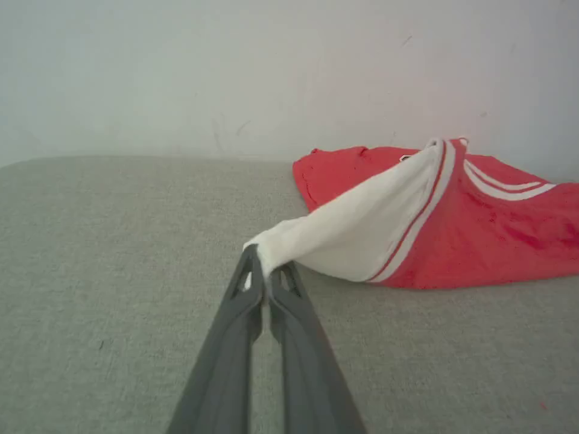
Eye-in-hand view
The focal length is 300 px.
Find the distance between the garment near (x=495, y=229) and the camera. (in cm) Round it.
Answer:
The depth is 26 cm.
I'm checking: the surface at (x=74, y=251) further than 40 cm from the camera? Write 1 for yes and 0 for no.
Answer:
0
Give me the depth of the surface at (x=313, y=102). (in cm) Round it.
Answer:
Roughly 41 cm from the viewpoint.
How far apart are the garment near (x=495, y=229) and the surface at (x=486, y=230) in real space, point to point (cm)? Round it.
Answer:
The distance is about 1 cm.
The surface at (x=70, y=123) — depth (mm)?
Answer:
I'd say 402 mm.
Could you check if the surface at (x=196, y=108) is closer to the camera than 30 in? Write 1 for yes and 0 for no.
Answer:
1
